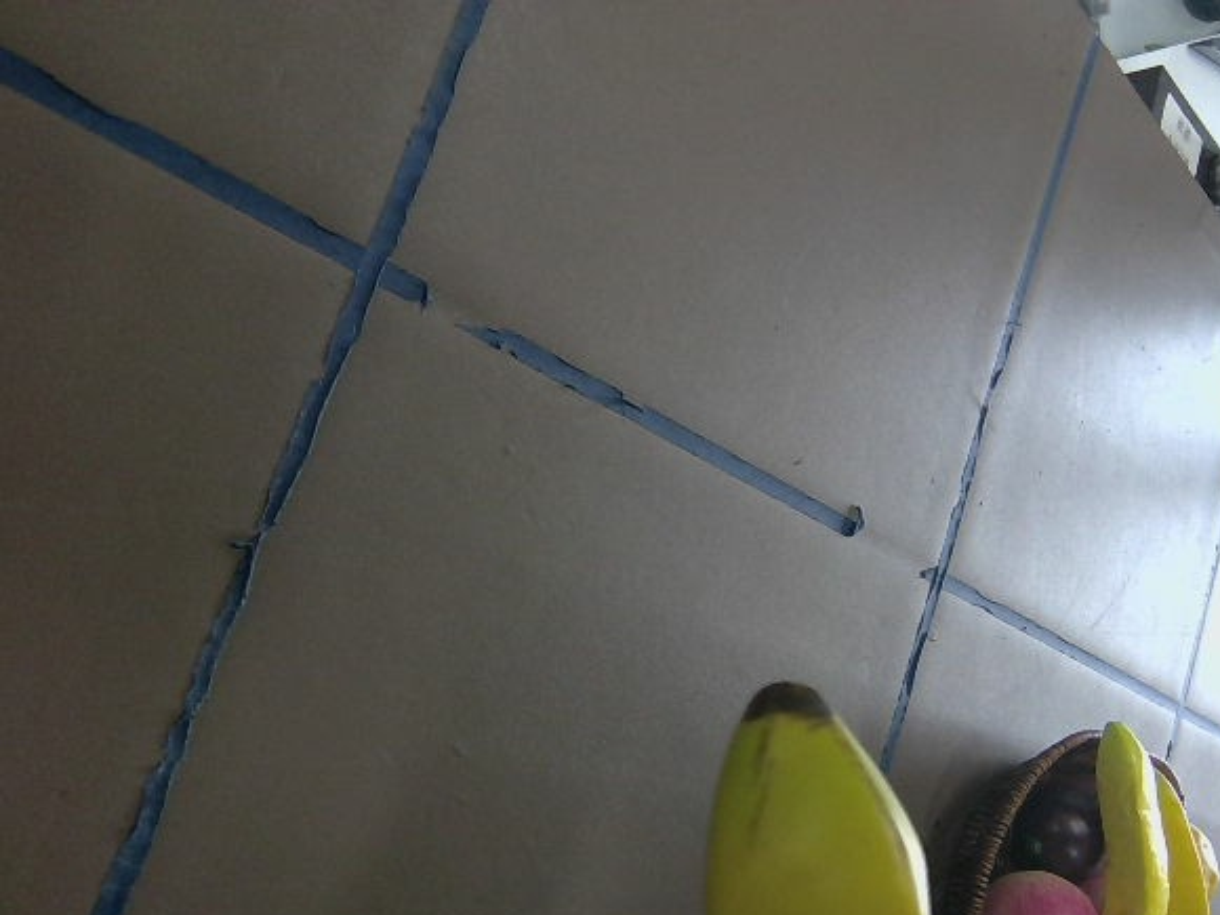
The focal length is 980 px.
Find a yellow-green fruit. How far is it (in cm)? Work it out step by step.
Position in the image: (1128, 800)
Opposite edges: (1109, 861), (1166, 861)
Span in the image = 1166 − 1109 = 57 px
Actual span ≈ 3.5 cm
Depth = focal length × actual span / span in the image = 980 × 3.5 / 57 = 60.2 cm
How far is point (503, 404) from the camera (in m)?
0.40
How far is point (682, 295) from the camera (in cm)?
45.7
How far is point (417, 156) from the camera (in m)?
0.37
